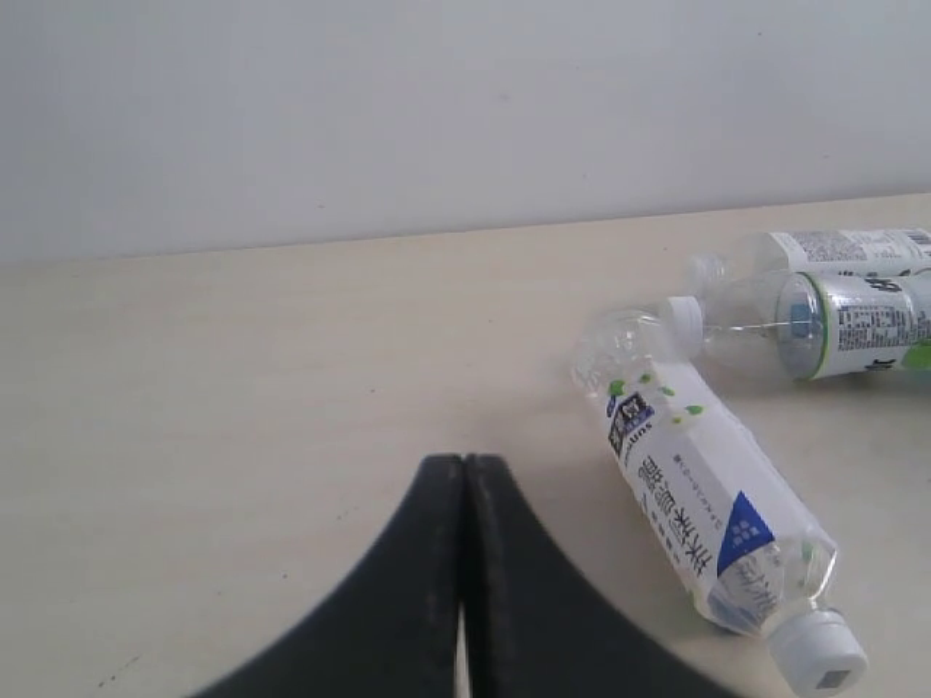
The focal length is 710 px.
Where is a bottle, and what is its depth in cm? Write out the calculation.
Position in the image: (751, 556)
Edges: (665, 548), (773, 466)
Size in pixels = sqrt((773 - 665)**2 + (548 - 466)**2) = 136 px
Actual size ~ 6.2 cm
Distance = focal length * actual size / size in pixels = 710 * 6.2 / 136 = 32.4 cm
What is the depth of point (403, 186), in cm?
66.2
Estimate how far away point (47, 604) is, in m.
0.337
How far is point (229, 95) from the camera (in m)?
0.593
